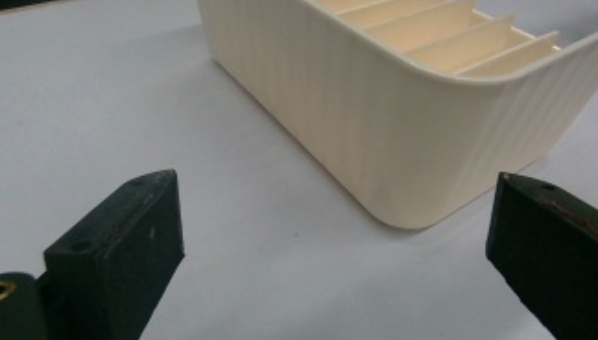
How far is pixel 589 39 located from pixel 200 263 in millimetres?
179

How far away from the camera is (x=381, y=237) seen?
192mm

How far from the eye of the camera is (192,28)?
0.343 metres

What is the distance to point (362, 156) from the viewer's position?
0.588 feet

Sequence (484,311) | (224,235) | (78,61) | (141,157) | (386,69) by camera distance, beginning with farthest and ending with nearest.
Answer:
(78,61)
(141,157)
(224,235)
(484,311)
(386,69)

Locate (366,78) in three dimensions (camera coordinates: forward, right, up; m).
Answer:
(0.152, 0.026, 0.035)

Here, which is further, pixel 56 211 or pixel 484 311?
pixel 56 211

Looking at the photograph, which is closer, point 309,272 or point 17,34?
point 309,272

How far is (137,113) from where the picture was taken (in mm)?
257

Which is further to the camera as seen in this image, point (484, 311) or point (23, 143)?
point (23, 143)

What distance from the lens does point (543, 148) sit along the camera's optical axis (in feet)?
0.703

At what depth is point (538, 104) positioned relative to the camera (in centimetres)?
15.8

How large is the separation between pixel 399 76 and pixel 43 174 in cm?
19.5

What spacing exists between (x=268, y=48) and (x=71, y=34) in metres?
0.216

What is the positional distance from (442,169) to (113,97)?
0.720ft

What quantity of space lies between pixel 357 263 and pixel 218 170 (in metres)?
0.092

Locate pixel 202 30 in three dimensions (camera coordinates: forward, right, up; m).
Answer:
(0.340, -0.083, 0.119)

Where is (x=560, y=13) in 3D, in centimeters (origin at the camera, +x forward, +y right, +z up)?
(38.7, 25.5, 15.3)

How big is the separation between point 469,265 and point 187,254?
13.0cm

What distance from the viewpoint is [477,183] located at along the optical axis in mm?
187

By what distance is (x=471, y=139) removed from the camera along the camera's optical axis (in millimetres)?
145

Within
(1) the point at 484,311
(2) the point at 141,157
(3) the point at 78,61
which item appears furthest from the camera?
(3) the point at 78,61

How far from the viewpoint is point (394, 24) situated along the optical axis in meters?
0.212
